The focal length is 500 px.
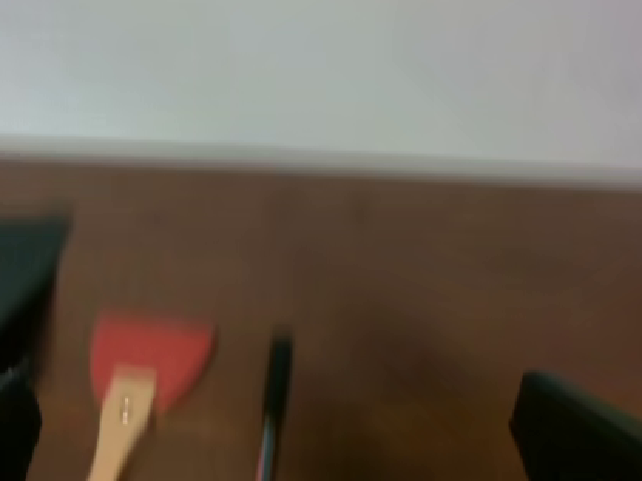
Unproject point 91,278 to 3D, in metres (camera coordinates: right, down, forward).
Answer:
(-0.215, 0.036, 0.452)

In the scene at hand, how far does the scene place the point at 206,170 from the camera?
0.591 m

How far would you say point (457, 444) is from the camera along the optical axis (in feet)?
1.234

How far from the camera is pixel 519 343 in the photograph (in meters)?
0.453

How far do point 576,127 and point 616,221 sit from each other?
11.6cm

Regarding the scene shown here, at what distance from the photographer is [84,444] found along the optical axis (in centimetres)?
34.1

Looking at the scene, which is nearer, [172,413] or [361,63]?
[172,413]

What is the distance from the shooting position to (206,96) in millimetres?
533

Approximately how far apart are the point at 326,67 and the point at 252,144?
0.405 feet

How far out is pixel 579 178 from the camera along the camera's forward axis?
0.639 metres

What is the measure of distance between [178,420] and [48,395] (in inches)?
4.04

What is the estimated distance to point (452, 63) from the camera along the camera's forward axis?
1.737 ft

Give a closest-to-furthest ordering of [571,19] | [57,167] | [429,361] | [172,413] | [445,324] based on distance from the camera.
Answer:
[172,413], [429,361], [445,324], [571,19], [57,167]

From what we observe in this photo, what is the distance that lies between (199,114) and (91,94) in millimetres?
120

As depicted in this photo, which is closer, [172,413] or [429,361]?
[172,413]

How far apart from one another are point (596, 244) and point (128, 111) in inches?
20.85

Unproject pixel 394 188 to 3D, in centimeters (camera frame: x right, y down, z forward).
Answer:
(8.4, -6.1, 60.0)

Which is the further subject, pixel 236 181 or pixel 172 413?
pixel 236 181

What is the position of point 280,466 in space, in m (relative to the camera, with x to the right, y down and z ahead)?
(-0.029, 0.157, 0.348)

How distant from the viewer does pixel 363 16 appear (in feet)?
1.606

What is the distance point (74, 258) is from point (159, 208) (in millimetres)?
105

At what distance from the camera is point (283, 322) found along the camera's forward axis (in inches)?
17.29

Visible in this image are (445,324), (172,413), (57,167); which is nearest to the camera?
(172,413)
